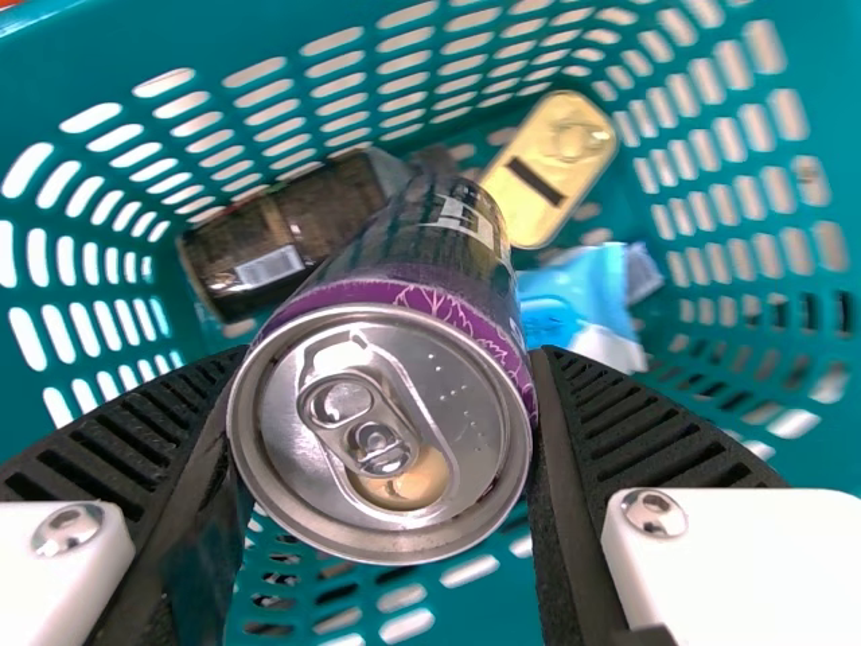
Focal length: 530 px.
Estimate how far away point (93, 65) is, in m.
0.169
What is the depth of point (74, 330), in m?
0.233
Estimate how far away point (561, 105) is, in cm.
32.3
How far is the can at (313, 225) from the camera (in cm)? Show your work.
True span ≈ 13.4 cm
Opposite edges: (193, 286), (409, 177)
Span in pixels = √((409 - 193)² + (286 - 177)²) = 242 px
Depth = focal length · true span / span in pixels = 530 · 13.4 / 242 = 29.3 cm
